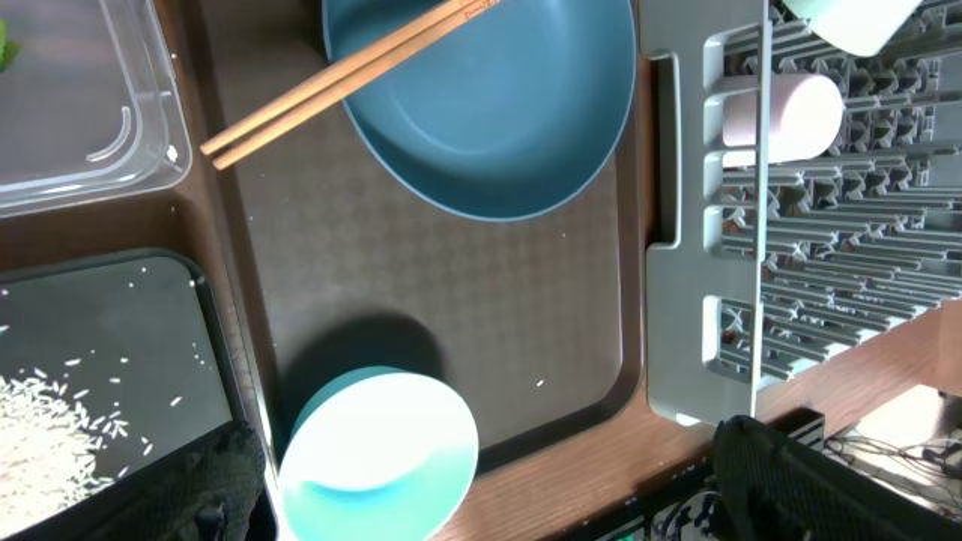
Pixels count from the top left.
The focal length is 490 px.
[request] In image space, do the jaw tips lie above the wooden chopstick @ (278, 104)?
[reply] No.
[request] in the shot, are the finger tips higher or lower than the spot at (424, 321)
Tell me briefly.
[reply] In the shot, the finger tips appear lower than the spot at (424, 321).
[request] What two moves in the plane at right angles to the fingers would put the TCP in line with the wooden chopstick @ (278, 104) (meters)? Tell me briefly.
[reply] Just 0.094 meters left and 0.043 meters up.
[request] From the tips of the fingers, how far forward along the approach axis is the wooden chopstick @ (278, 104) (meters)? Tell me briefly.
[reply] 0.162 meters from the fingertips.
